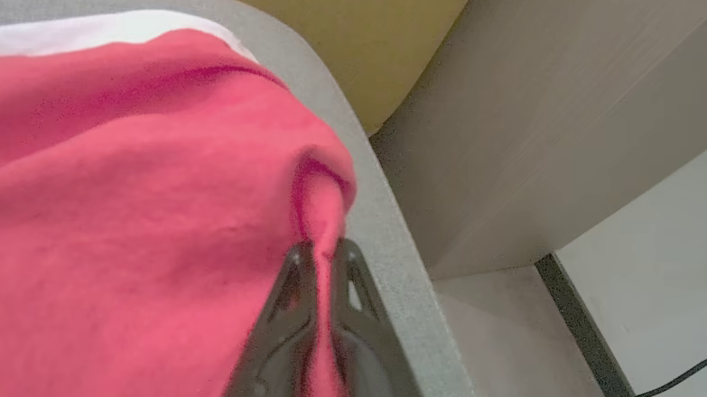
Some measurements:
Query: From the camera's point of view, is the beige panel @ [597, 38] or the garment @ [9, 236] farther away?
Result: The beige panel.
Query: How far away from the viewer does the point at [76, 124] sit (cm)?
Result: 15 cm.
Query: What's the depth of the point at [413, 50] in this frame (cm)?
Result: 51 cm.
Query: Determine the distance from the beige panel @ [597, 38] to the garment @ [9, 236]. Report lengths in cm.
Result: 45 cm.
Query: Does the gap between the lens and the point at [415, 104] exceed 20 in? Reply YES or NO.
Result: YES.
